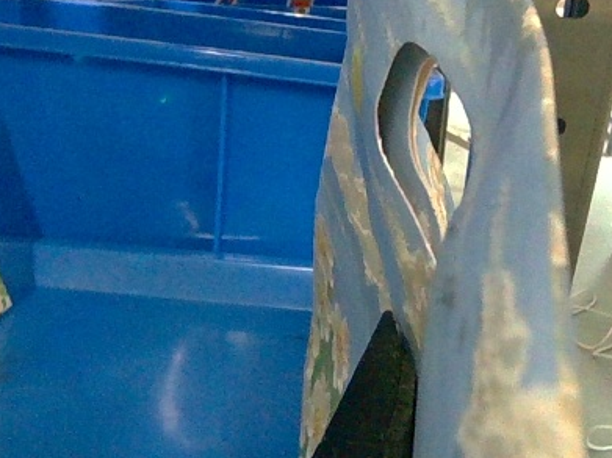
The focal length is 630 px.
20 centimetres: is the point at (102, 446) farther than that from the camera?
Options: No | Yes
Yes
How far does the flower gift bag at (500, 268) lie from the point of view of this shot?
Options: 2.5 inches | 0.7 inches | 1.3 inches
2.5 inches
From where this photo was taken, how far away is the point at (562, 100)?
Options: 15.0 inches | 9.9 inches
9.9 inches
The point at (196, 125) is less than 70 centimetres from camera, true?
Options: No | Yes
Yes
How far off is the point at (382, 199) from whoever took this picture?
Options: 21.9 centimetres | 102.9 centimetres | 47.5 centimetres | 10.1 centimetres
10.1 centimetres
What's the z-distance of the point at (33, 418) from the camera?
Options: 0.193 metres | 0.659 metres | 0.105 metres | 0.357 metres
0.357 metres
